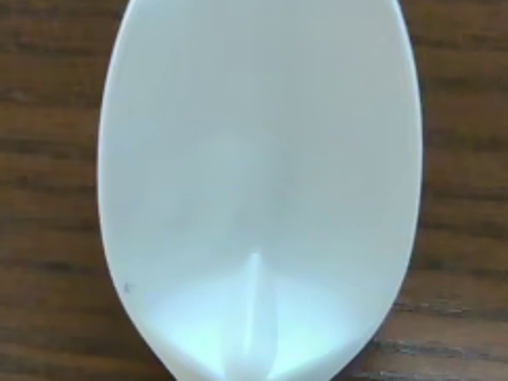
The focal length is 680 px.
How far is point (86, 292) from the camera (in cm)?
9.5
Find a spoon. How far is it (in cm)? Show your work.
Position in the image: (260, 145)
Edges: (103, 232), (414, 232)
Size in the image = 414 − 103 = 311 px
True size ≈ 4.0 cm
Distance = focal length × true size ÷ size in the image = 680 × 4.0 ÷ 311 = 8.7 cm
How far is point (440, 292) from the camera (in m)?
0.094
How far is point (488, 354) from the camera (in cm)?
9.6
